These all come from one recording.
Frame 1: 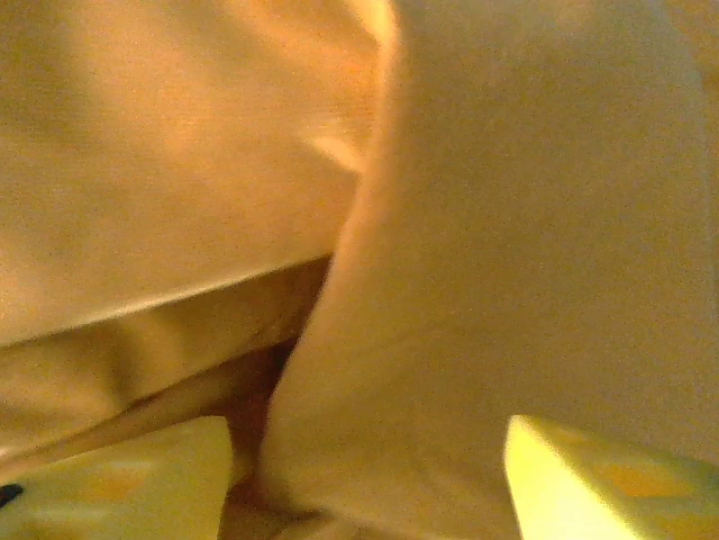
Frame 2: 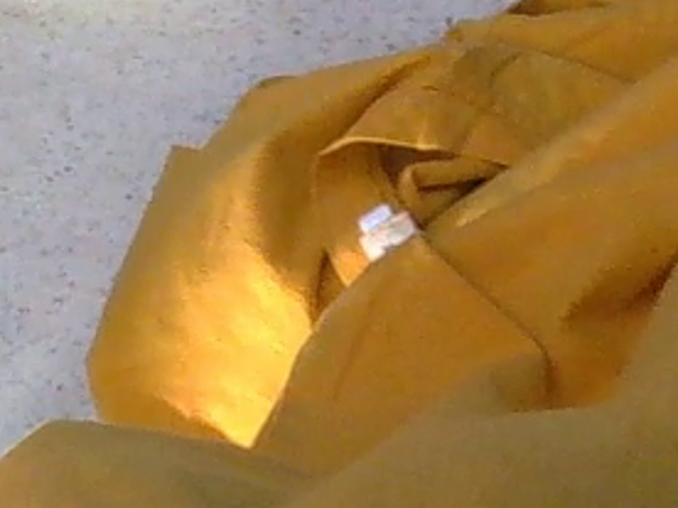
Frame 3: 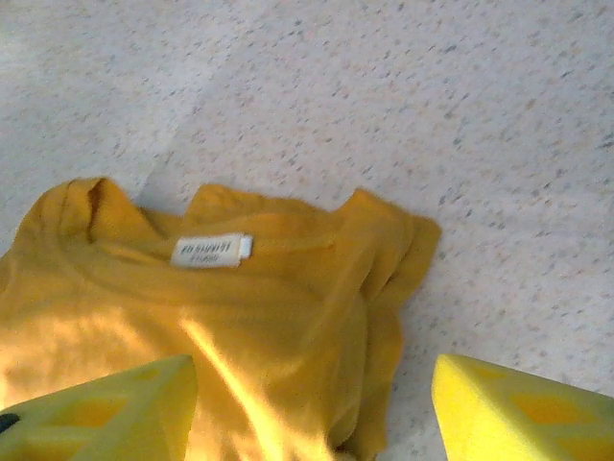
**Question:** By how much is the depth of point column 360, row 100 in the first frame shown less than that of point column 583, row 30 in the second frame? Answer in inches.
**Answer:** 7.4 inches.

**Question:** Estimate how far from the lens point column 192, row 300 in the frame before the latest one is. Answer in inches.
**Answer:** 12.7 inches.

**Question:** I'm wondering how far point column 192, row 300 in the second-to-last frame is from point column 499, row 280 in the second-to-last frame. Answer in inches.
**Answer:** 4.9 inches.

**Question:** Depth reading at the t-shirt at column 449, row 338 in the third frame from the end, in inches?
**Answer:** 5.3 inches.

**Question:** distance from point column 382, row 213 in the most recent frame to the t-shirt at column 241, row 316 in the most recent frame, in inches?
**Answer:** 3.5 inches.

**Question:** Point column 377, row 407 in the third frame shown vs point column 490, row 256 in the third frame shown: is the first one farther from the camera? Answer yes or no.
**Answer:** No.

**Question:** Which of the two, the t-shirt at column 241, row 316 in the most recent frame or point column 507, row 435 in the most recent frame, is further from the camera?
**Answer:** The t-shirt at column 241, row 316 in the most recent frame.

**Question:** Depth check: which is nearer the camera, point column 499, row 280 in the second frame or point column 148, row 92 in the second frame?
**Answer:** Point column 499, row 280 in the second frame.

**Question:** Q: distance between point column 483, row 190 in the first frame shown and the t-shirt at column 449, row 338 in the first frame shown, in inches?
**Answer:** 1.9 inches.

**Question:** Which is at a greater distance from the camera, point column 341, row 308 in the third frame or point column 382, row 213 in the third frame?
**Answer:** Point column 382, row 213 in the third frame.

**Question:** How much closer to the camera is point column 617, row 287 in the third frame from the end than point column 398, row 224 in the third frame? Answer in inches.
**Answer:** 1.5 inches.

